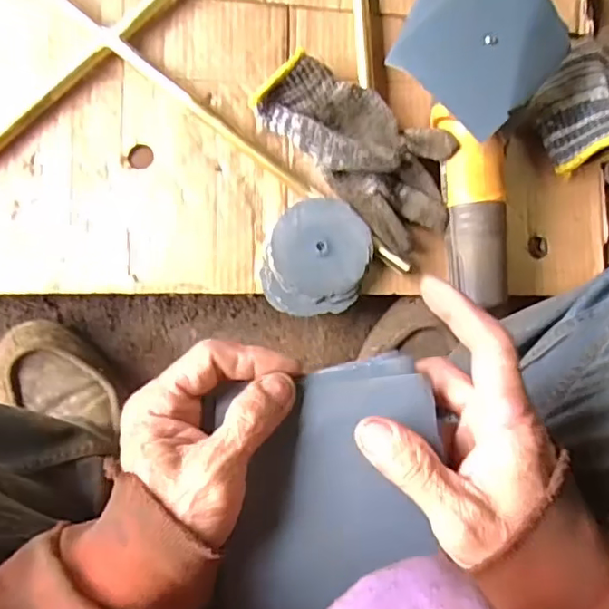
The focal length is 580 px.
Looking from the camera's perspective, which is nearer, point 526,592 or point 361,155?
point 526,592

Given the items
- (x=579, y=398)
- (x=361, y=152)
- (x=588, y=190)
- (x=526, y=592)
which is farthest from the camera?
(x=588, y=190)

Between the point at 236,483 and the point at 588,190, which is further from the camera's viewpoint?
the point at 588,190

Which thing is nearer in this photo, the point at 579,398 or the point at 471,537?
the point at 471,537

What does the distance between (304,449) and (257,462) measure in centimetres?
2.6

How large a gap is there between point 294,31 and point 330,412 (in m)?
0.436

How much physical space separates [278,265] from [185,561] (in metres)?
0.339

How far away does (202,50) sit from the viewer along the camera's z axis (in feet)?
1.895

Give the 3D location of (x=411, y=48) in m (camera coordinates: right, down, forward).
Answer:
(0.096, -0.229, 0.522)

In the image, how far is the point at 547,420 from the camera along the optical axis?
0.351 m

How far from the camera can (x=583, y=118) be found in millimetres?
575

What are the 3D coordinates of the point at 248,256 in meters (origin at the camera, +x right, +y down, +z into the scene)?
(-0.055, -0.047, 0.577)

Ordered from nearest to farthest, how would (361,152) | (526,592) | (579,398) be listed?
(526,592) → (579,398) → (361,152)

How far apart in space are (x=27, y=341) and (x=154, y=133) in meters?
0.232

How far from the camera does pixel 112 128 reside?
56.9 cm

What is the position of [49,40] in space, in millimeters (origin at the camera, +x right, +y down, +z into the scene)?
(-246, -255, 563)

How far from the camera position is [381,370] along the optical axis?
31.9 centimetres

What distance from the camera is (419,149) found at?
573 millimetres

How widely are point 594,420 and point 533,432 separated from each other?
0.091 meters

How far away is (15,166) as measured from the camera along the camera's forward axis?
22.00 inches

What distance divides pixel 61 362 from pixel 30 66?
0.286 m

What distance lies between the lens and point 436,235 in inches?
22.85

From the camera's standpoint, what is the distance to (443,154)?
0.556m
